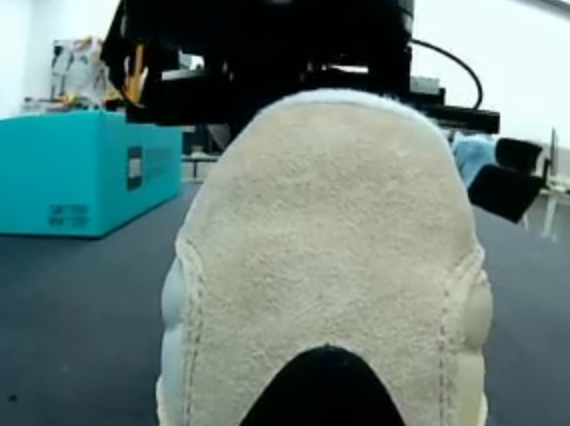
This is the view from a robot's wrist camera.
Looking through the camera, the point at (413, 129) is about 0.09 m away.
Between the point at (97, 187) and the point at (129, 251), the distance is 0.09 m.
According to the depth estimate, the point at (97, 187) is 0.43 m from the camera.
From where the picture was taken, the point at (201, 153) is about 2.75 m away.
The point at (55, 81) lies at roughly 3.14 m from the camera.
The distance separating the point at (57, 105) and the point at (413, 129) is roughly 3.70 m.
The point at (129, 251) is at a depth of 0.40 m.
